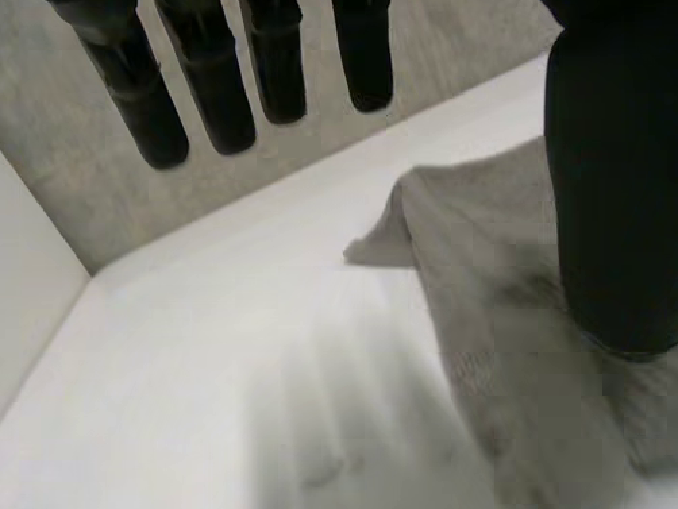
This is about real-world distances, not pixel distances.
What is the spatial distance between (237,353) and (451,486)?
19.4 cm

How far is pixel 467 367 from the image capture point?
24.4 centimetres

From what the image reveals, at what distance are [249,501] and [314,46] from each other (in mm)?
609

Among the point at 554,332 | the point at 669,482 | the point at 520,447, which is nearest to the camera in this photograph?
the point at 669,482

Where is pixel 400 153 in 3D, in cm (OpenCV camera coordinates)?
(7.2, -11.9, 61.7)

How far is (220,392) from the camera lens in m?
0.32

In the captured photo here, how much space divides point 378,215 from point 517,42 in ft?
1.50

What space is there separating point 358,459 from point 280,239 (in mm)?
312

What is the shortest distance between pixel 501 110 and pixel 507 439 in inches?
19.04

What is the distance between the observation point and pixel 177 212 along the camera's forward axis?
2.458 ft

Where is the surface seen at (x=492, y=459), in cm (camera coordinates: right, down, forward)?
(5.8, 7.8, 19.8)

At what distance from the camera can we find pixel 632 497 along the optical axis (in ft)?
0.54

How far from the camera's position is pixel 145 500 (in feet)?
0.88

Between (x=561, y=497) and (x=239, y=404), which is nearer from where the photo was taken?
(x=561, y=497)

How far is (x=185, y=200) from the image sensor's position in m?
0.74

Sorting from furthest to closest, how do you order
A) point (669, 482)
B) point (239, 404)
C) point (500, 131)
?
point (500, 131)
point (239, 404)
point (669, 482)

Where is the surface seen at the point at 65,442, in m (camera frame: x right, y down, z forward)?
(-0.179, 0.123, 0.356)

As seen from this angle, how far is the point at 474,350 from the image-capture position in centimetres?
25.2

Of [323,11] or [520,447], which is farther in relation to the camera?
[323,11]

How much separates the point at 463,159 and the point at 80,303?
0.47m

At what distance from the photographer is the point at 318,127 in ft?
2.44

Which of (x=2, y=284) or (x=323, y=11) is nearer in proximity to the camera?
(x=2, y=284)

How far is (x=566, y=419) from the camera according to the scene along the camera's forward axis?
0.20 meters
